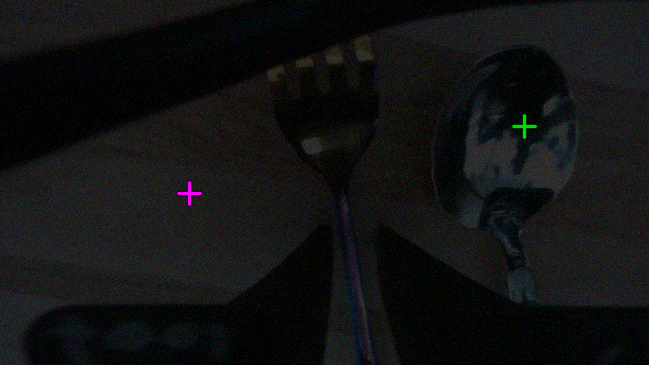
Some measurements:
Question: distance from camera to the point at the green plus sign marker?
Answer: 8.8 cm

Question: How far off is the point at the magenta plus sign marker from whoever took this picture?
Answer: 10.0 cm

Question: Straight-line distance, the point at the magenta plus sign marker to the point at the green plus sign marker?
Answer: 9.8 cm

